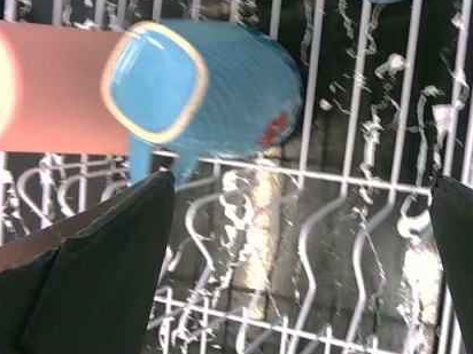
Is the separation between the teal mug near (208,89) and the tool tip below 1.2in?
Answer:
no
